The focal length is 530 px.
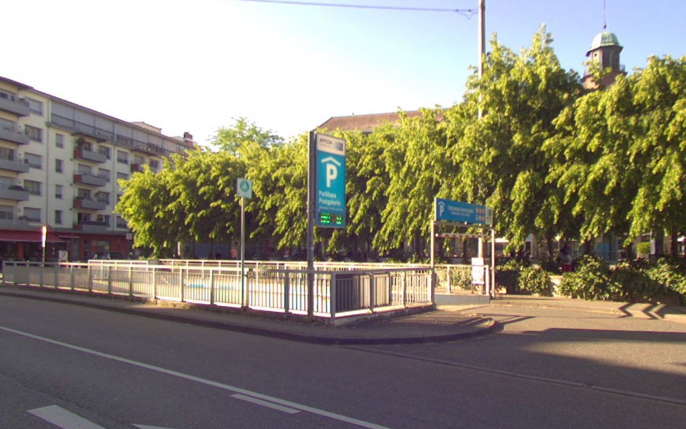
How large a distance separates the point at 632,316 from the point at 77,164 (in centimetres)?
6316

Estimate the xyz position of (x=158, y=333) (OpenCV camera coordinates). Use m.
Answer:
(-3.68, 2.31, 10.45)

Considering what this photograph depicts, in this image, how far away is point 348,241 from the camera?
84.4ft

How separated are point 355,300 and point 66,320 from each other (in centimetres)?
692

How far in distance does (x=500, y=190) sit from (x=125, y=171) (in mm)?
63224

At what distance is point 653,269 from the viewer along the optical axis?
15.1 metres

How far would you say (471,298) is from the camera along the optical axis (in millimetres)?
17013

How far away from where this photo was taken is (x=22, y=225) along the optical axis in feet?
174

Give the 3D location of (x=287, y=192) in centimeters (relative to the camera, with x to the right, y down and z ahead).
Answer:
(-279, -102, 2654)

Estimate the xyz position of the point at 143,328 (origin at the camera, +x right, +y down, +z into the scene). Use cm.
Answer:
(-422, 235, 1109)

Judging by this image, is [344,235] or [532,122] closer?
[532,122]

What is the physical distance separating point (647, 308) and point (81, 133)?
64.1 meters

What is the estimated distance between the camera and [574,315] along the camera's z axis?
13.1 meters

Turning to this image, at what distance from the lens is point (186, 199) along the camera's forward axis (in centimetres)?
3079

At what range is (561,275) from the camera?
17.8m

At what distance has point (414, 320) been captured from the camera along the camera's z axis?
1148 centimetres

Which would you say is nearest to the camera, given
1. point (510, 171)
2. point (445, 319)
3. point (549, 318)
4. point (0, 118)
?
point (445, 319)

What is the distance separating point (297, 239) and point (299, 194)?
235 centimetres

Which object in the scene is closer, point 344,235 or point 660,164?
point 660,164

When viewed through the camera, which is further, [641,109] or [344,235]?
[344,235]

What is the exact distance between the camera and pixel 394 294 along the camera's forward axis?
12233mm

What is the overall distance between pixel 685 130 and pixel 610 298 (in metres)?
4.76

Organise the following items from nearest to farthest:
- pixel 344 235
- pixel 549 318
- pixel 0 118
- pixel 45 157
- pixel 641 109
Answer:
pixel 549 318
pixel 641 109
pixel 344 235
pixel 0 118
pixel 45 157
